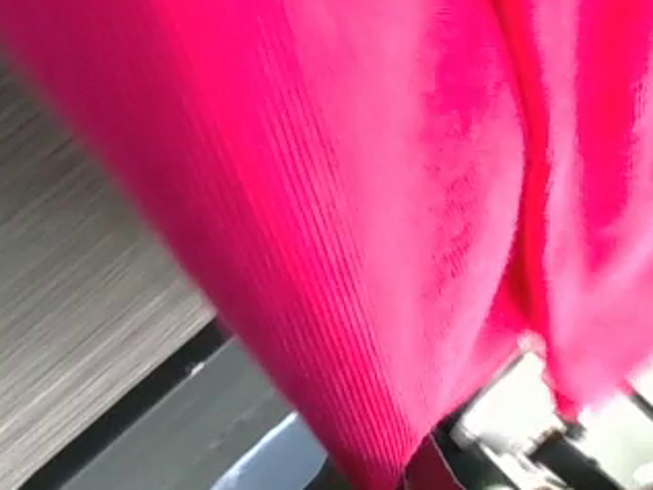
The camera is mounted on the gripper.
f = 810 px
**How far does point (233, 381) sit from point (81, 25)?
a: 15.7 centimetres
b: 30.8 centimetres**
a: 15.7 centimetres

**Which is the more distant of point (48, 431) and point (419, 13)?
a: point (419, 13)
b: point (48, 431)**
b: point (48, 431)

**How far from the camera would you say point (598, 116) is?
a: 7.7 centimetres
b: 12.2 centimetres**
b: 12.2 centimetres

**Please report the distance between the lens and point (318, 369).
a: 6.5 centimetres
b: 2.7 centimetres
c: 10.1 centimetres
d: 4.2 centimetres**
c: 10.1 centimetres

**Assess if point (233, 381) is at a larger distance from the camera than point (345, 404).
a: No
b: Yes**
b: Yes

